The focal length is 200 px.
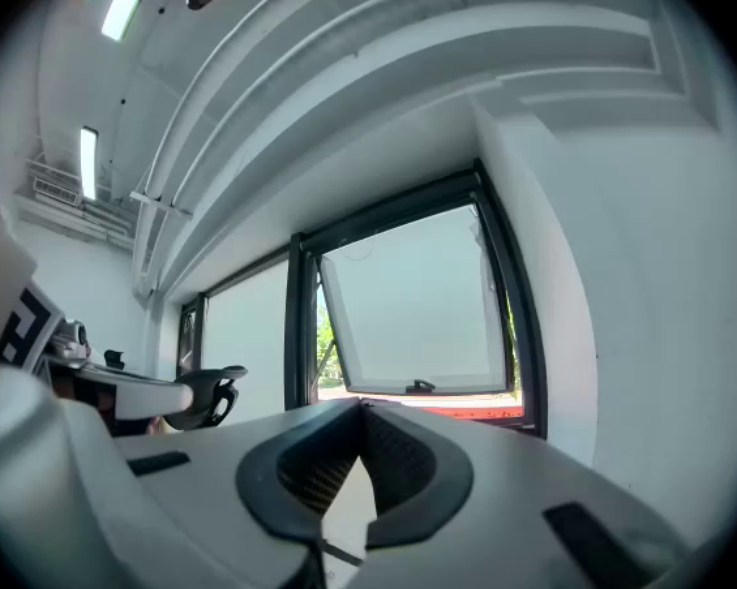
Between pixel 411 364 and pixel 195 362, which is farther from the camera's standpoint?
pixel 195 362

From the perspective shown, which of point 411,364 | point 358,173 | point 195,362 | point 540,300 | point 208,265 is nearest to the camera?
point 540,300

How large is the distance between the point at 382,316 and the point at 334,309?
0.915ft

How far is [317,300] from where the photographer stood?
101.3 cm

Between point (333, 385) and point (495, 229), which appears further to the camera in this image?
point (333, 385)

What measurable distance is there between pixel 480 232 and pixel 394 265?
387 millimetres

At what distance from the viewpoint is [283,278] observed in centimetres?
115.4

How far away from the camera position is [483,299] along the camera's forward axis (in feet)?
2.387

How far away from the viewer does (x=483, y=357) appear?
2.425ft

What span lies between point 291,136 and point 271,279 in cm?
89.1

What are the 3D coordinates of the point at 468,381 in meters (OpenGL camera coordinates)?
(0.440, -0.376, -0.770)

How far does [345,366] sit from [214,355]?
1.519 meters

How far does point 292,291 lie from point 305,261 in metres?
0.169

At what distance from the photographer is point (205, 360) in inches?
68.20

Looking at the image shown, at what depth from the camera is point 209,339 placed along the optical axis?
5.550 feet

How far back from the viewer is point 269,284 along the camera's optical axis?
1.224 m

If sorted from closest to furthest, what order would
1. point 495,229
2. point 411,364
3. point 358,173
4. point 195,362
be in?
point 495,229
point 358,173
point 411,364
point 195,362

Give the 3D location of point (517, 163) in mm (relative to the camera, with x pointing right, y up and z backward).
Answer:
(324, 283, -325)

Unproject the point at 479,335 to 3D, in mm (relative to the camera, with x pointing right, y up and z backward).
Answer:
(454, -167, -743)

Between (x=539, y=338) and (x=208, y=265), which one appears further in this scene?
(x=208, y=265)

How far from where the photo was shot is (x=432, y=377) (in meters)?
0.842

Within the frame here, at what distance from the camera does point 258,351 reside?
120.9 centimetres

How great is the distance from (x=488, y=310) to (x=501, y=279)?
0.133 m
